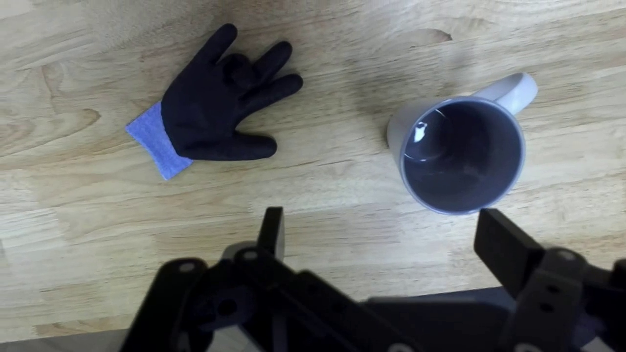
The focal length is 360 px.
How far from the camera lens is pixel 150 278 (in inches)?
17.25

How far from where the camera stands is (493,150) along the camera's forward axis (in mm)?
278

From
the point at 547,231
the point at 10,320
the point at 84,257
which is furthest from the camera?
the point at 10,320

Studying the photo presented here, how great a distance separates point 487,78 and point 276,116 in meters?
0.213

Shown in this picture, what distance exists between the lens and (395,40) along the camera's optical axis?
1.141 feet

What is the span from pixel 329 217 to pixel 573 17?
0.994ft

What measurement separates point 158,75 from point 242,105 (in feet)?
0.319

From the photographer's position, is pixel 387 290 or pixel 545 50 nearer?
pixel 545 50

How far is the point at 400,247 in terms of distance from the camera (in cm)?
40.5

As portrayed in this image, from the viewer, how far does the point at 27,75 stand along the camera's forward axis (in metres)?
0.381

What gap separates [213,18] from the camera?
0.354 meters

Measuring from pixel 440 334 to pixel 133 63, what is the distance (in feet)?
1.282

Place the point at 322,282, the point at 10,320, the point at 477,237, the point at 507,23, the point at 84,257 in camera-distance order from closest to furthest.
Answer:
1. the point at 322,282
2. the point at 477,237
3. the point at 507,23
4. the point at 84,257
5. the point at 10,320

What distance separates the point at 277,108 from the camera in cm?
37.3

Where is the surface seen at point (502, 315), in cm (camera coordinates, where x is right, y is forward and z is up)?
(4.7, 9.1, -3.5)

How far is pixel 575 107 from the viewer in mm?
353

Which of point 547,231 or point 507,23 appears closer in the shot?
point 507,23

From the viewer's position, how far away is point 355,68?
14.05 inches

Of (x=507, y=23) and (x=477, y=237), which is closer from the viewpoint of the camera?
(x=477, y=237)

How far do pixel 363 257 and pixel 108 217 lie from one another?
0.987 ft

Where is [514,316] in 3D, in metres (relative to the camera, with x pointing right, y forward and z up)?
(0.045, 0.080, -0.031)

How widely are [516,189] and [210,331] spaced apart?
0.363 metres

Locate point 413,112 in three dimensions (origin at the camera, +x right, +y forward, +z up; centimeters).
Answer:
(7.6, 27.6, 5.0)
